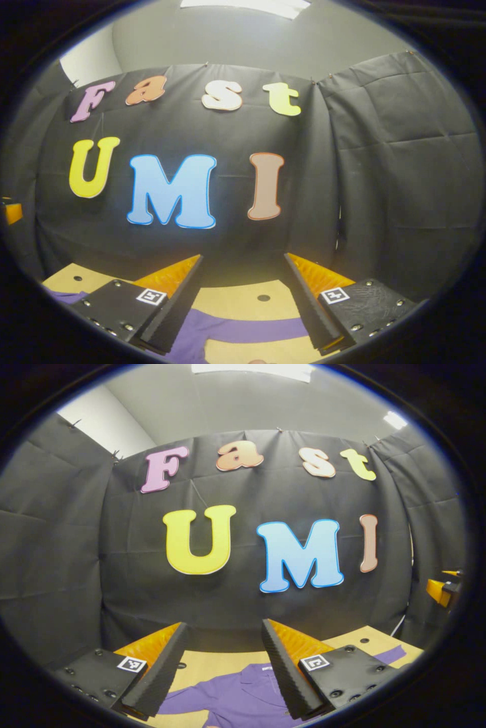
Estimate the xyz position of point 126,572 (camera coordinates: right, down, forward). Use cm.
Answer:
(-64.7, 17.1, 72.3)

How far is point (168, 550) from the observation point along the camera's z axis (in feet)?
2.419

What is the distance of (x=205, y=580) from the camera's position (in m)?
0.693

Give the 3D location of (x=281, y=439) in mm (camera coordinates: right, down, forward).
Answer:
(275, -782, 812)

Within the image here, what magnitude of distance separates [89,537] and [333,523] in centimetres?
141.5

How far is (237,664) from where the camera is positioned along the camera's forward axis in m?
0.533

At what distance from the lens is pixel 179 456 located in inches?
33.65

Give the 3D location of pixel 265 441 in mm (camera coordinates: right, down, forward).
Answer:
(164, -740, 818)

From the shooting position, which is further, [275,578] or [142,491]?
[142,491]

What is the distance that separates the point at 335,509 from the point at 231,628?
0.818m

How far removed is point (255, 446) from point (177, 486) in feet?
1.830

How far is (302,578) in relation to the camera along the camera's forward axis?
65.6cm

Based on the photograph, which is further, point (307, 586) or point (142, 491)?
point (142, 491)

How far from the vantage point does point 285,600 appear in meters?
0.659

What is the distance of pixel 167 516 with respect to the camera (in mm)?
776

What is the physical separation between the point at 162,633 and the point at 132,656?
4.6cm

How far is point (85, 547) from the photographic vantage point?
0.639 m

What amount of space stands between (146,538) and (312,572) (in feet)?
2.805

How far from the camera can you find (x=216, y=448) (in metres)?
0.843

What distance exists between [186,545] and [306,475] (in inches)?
29.41

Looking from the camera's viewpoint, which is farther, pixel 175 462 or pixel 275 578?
pixel 175 462
